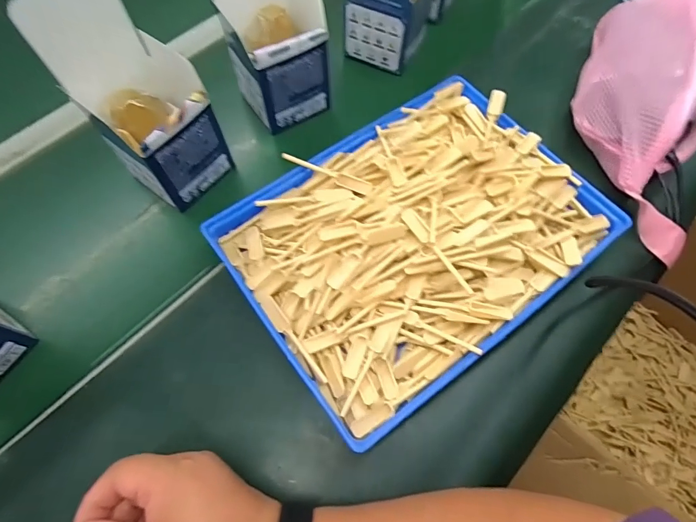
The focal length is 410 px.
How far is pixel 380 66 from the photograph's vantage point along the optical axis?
513mm

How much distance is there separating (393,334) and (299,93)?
0.281m

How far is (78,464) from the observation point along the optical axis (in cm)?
38.4

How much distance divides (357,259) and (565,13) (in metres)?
0.519

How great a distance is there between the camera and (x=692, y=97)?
40.5cm

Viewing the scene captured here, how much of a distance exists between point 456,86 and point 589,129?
149 millimetres

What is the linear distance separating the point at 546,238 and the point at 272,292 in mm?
253

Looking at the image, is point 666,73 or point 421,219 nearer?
point 421,219

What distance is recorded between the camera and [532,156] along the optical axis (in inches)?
15.98

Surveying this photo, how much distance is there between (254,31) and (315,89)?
0.268 feet

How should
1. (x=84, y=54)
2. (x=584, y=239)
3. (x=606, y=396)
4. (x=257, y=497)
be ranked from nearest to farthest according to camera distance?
(x=257, y=497)
(x=84, y=54)
(x=584, y=239)
(x=606, y=396)

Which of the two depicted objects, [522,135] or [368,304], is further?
[522,135]

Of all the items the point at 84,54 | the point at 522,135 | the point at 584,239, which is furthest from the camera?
the point at 522,135

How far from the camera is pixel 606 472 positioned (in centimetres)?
48.0

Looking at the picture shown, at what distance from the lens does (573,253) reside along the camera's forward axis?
1.169ft

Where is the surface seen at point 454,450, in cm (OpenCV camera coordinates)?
(8.6, 15.2, 32.8)

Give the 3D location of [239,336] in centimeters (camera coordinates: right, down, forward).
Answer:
(-11.9, 8.3, 44.6)

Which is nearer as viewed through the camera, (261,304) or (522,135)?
(261,304)

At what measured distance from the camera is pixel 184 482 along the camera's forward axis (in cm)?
24.8

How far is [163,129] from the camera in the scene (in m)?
0.350

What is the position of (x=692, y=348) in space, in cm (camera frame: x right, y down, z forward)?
(67.4, 17.1, 79.7)

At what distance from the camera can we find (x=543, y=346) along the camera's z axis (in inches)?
14.38

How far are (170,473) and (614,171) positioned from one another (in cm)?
47.3
